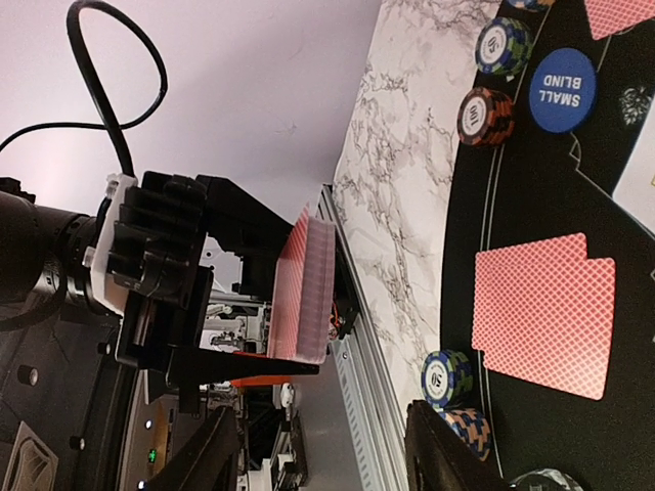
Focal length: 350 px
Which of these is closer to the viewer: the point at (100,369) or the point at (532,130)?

point at (532,130)

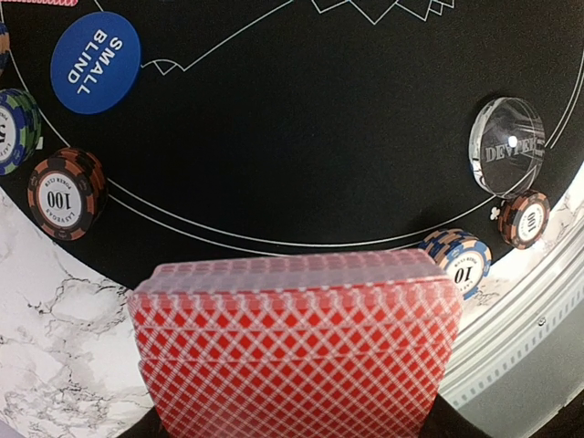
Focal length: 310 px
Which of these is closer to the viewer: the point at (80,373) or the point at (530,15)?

point at (530,15)

